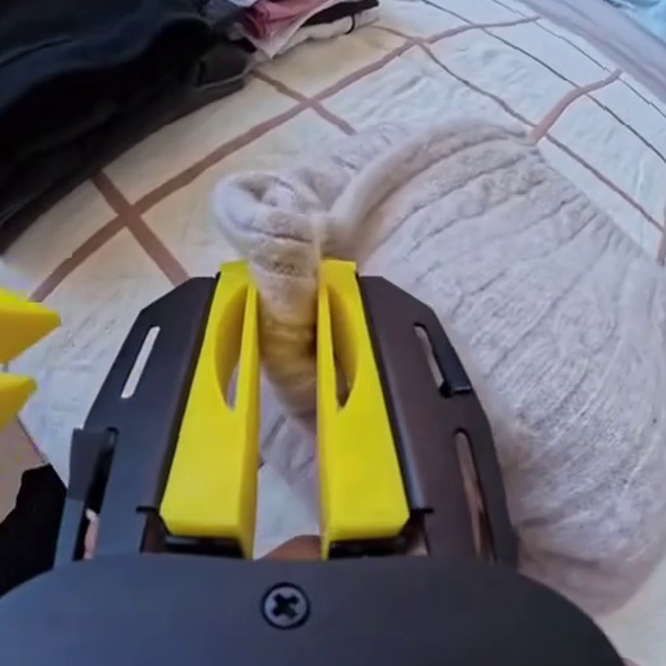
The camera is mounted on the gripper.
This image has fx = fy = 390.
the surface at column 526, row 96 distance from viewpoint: 42.6 centimetres
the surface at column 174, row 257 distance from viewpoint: 26.2 centimetres
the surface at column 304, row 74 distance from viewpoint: 37.1 centimetres
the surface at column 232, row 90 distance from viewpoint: 34.3 centimetres
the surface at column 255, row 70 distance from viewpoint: 36.6 centimetres
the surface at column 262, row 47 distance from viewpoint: 34.7 centimetres
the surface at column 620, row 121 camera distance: 46.0 centimetres
